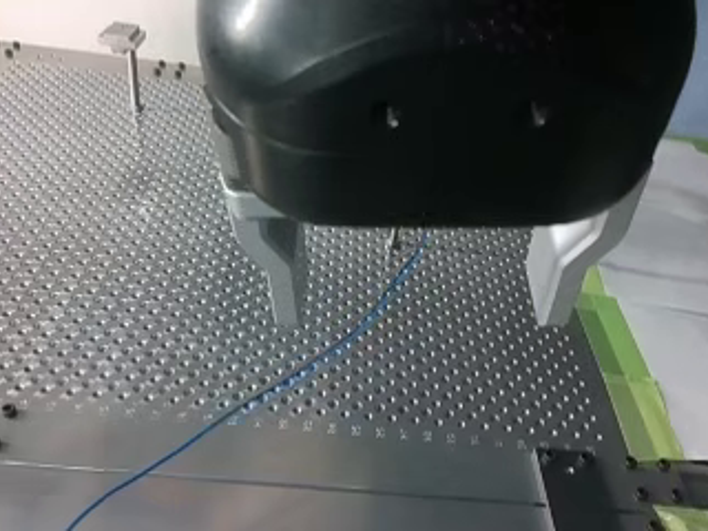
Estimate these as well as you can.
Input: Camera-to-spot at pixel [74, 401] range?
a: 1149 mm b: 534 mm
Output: b: 534 mm
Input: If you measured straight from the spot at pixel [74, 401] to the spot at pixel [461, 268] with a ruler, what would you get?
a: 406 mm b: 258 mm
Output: a: 406 mm
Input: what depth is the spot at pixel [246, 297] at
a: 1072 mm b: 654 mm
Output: b: 654 mm
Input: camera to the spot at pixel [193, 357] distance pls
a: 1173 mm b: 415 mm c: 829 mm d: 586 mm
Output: d: 586 mm
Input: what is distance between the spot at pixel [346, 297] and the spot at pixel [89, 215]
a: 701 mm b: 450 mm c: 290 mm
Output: c: 290 mm
